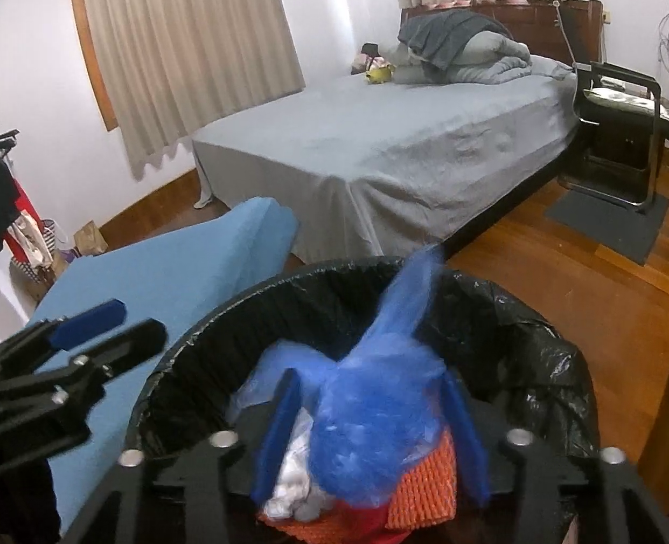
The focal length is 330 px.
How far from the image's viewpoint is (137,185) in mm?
2229

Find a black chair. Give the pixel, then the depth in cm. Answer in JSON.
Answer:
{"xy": [624, 138], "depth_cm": 119.8}

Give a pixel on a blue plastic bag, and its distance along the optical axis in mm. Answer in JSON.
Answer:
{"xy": [376, 429], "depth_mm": 103}

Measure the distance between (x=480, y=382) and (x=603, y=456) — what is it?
198 millimetres

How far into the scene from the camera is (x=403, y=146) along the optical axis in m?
0.78

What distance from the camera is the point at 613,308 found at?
2.358 ft

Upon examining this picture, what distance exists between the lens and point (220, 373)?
0.30 meters

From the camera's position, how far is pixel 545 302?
822 millimetres

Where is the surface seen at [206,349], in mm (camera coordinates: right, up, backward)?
(-124, -72, -293)

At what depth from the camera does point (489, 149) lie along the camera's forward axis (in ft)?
3.12

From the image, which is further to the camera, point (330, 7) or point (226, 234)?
point (330, 7)

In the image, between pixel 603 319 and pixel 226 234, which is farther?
pixel 603 319

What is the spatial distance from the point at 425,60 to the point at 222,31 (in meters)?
1.71

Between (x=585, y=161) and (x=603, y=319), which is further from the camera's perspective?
(x=585, y=161)

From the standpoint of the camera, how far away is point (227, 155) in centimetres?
138.7

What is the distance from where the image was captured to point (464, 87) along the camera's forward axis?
126.4 cm

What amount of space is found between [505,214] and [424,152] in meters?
0.60

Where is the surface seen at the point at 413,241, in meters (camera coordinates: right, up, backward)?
(0.215, 0.083, -0.882)

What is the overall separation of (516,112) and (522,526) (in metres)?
1.32
